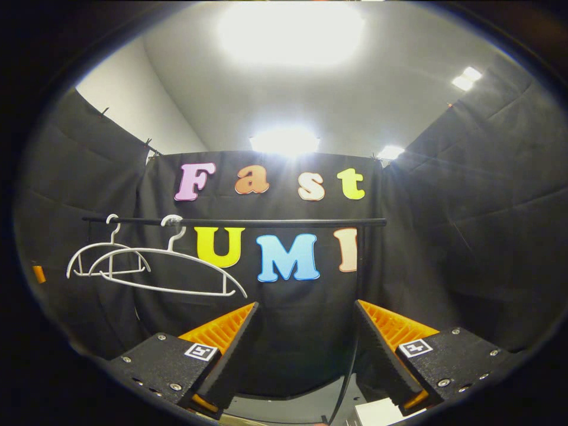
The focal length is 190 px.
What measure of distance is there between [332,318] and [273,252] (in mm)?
633

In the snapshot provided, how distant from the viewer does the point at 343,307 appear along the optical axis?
3.487 feet

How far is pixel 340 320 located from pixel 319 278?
38.5cm

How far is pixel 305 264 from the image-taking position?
3.747 ft

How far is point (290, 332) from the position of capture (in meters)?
0.97

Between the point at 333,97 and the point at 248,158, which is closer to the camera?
the point at 248,158

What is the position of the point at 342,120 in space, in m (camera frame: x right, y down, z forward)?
(0.927, -1.762, 2.718)

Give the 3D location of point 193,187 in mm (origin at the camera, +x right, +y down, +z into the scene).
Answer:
(-673, -217, 1284)

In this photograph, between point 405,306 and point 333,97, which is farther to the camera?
point 333,97

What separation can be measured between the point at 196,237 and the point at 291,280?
70.3 centimetres

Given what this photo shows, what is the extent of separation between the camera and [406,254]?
995 millimetres

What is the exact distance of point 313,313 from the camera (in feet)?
3.39

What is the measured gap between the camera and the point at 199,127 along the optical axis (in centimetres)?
275.5

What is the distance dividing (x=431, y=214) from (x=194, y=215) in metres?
1.47

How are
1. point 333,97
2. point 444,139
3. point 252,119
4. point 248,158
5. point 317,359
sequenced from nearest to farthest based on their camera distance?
point 444,139 < point 317,359 < point 248,158 < point 333,97 < point 252,119

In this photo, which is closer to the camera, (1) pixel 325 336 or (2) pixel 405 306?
(2) pixel 405 306

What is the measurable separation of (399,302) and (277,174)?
1299 mm

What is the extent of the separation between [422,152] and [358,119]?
2.32 meters

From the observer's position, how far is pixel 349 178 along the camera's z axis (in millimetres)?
1439

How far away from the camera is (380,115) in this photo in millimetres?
2441

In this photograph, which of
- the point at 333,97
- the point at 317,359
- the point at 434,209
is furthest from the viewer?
the point at 333,97

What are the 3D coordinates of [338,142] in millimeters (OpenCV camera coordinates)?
(1056, -1599, 3425)

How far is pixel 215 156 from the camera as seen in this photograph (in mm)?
1408
